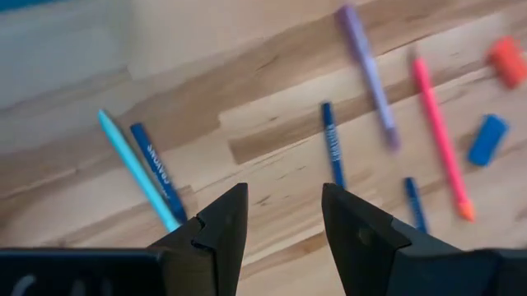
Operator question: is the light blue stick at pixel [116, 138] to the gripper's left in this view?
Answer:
yes
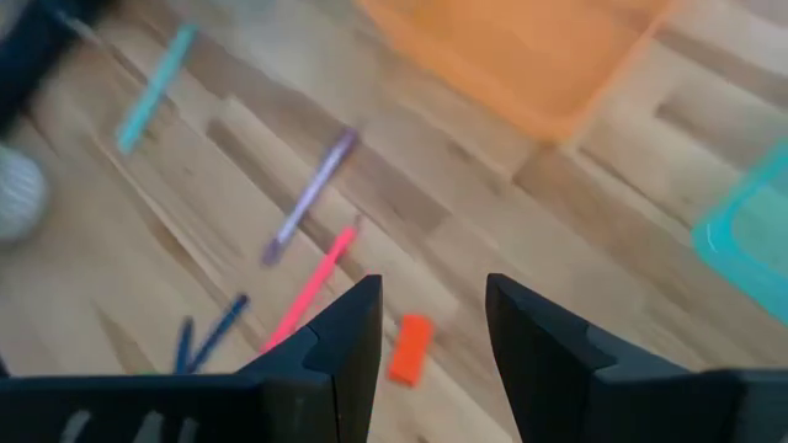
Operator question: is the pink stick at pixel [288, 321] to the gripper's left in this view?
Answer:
yes
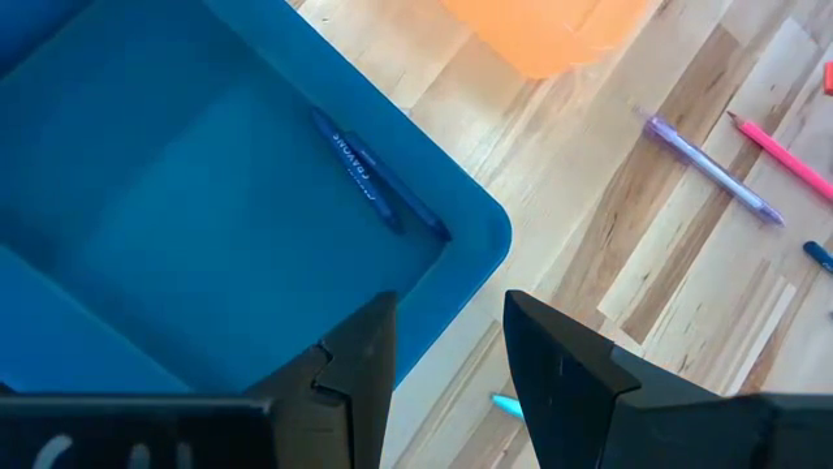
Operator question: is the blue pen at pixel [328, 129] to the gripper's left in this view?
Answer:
yes
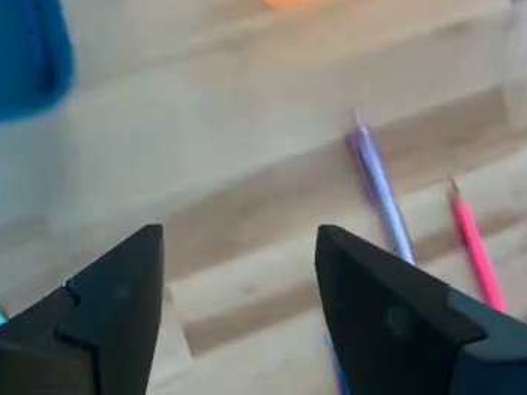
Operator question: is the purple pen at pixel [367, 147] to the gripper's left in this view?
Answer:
no
